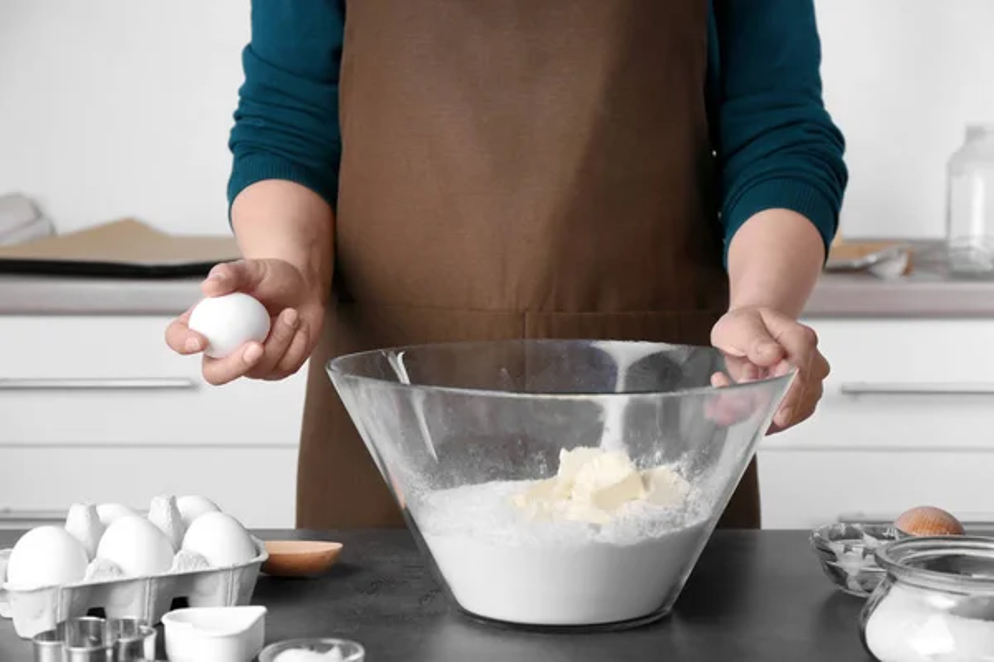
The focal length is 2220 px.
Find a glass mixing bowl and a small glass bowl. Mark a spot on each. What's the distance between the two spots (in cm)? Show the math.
Glass mixing bowl: at (521, 442), depth ≈ 136.5 cm
Small glass bowl: at (854, 555), depth ≈ 145.7 cm
Difference in the image plane ≈ 23.3 cm
Depth difference = 145.7 − 136.5 = 9.2 cm
Total distance = √(difference in the image plane² + depth difference²) = √(23.3² + 9.2²) = 25.1 cm
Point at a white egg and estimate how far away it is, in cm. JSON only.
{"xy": [229, 323], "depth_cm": 155.0}
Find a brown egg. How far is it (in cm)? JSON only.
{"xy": [928, 522], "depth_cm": 149.3}
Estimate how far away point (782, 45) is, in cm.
195.0
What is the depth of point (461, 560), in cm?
138.8
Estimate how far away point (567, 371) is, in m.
1.593
